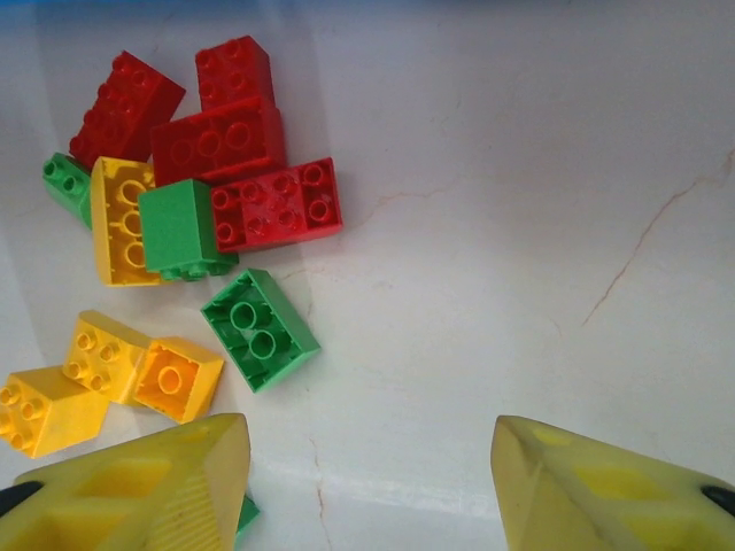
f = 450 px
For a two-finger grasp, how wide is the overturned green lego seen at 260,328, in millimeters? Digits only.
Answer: 36
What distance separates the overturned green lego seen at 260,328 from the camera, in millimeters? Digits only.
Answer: 204
